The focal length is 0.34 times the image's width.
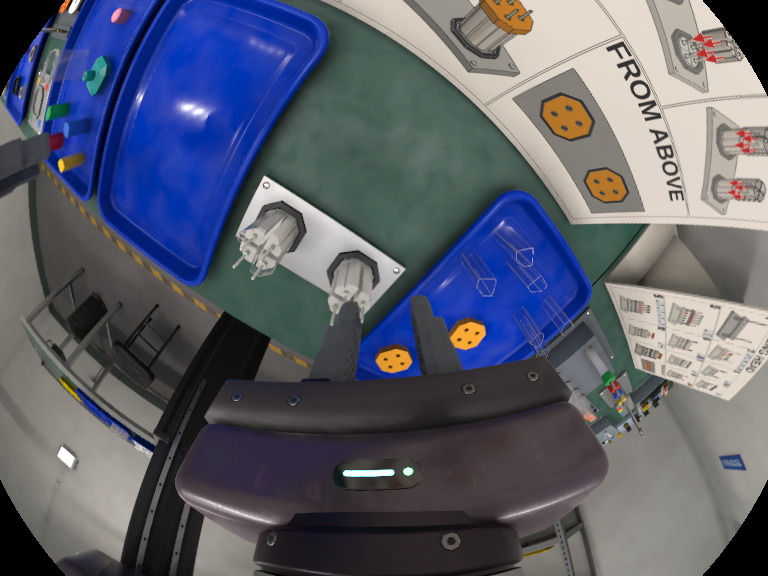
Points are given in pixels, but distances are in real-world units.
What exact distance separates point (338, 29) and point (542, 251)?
0.977 ft

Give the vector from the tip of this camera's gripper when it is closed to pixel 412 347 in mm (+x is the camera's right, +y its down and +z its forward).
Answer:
(35, 59, 154)

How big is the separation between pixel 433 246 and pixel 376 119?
5.13 inches

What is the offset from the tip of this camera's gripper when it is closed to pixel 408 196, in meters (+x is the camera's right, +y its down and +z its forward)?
(0.021, -0.097, 0.058)

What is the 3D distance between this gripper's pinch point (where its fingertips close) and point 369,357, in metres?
0.179

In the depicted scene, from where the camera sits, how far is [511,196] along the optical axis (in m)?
0.199

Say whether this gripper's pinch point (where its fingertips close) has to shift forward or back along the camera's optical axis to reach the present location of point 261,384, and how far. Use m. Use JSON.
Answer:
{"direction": "back", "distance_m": 0.088}

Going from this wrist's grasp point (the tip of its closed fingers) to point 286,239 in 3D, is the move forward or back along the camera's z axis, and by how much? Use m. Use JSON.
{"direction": "forward", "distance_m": 0.031}

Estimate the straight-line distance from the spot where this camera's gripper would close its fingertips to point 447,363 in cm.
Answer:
7.3

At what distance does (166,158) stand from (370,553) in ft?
1.056

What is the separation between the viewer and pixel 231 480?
41mm

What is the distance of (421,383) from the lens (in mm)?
71

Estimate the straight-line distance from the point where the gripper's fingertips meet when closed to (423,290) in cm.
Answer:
11.7

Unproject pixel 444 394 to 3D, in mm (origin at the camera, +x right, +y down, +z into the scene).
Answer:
(17, 29, 66)

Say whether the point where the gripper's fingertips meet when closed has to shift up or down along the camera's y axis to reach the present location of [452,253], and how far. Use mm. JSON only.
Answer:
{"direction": "up", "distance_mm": 47}

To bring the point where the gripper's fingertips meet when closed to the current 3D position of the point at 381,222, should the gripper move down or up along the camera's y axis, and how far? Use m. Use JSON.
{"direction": "up", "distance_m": 0.076}

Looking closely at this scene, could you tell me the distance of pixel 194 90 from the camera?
0.145 meters

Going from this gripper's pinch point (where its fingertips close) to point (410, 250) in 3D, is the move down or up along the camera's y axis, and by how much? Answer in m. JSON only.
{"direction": "up", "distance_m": 0.052}

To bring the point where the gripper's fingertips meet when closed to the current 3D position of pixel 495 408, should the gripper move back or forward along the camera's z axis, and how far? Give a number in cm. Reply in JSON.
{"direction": "back", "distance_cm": 10.5}

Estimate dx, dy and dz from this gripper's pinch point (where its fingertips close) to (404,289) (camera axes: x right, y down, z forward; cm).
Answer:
(2.1, -1.4, 11.1)
